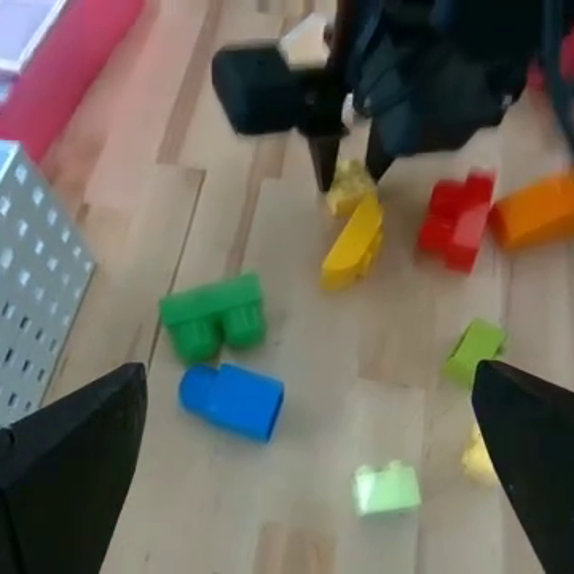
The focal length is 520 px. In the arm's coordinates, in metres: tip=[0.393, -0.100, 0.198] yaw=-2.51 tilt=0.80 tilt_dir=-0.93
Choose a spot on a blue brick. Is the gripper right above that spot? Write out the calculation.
Blue brick: at (233, 396)
Where the gripper would land: (291, 482)
Offset right in the picture ~ -0.033 m
Offset up in the picture ~ 0.043 m
Picture right, in the arm's axes = (cos(yaw), sin(yaw)) = (cos(-2.51), sin(-2.51)) = (-0.807, -0.590)
Picture up, in the arm's axes = (-sin(yaw), cos(yaw)) = (0.590, -0.807)
Move = offset right * picture right + offset up * picture up = -0.033 * (-0.807, -0.590) + 0.043 * (0.590, -0.807) = (0.052, -0.015) m
Goal = tip + move = (0.393, -0.100) + (0.052, -0.015) = (0.445, -0.115) m
Length of the move = sqrt(0.052**2 + (-0.015)**2) = 0.054 m
Lined up (within 0.02 m)? 0.054 >= 0.02, so no
